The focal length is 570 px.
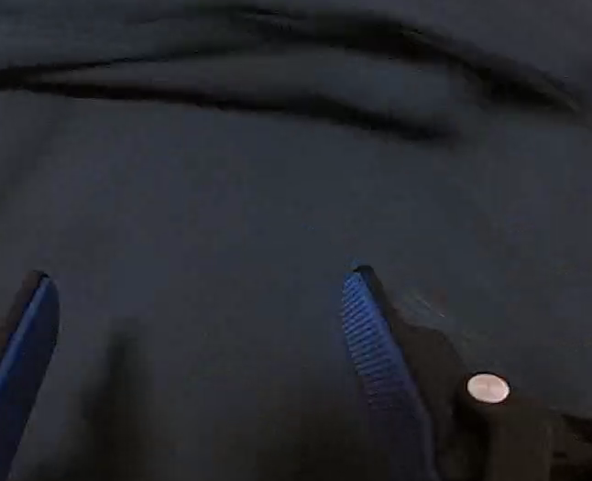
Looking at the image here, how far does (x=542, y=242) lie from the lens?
0.190m

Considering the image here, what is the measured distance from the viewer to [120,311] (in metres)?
0.174

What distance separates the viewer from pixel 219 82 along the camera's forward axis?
0.221 m

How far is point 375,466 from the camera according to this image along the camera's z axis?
0.507 ft

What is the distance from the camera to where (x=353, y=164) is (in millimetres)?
209

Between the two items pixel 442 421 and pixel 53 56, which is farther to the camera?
pixel 53 56

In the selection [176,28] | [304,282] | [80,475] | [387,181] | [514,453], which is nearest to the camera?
[514,453]

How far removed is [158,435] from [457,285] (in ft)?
0.341

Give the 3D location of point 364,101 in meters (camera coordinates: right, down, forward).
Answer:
(0.027, -0.053, 0.214)

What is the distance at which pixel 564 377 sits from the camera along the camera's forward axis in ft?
0.528

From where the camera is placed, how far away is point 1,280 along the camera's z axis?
0.179 metres

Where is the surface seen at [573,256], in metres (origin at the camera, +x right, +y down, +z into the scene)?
(0.099, 0.010, 0.185)

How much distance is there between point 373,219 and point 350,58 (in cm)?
7.1

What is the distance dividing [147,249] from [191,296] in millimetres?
24

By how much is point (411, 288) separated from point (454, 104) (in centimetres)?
8.0

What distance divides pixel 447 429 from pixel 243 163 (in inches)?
5.81

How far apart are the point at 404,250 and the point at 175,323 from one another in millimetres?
79

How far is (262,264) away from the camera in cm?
18.4

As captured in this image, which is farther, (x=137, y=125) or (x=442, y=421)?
(x=137, y=125)

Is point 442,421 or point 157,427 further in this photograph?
point 157,427

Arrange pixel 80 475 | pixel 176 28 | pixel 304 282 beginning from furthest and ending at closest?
pixel 176 28, pixel 304 282, pixel 80 475

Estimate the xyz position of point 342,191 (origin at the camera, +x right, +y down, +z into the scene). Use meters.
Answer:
(0.017, -0.017, 0.202)

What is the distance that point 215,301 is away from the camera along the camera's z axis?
0.176 m
